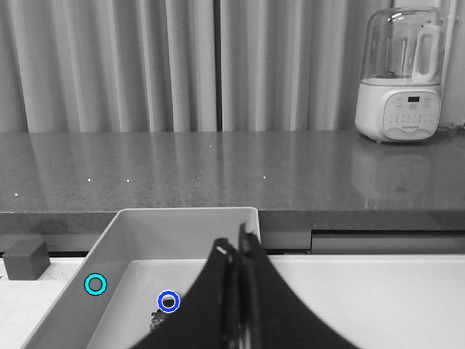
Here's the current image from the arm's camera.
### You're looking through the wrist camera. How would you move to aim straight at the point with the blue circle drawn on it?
The move is 8.9 cm left and 27.4 cm down.

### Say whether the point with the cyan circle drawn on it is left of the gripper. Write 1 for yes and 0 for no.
1

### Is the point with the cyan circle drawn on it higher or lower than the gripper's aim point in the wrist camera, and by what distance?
25.8 cm down in the wrist view.

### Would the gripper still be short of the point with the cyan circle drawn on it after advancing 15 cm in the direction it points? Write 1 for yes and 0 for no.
1

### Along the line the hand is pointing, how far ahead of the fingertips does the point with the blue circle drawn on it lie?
Something like 29.7 cm.

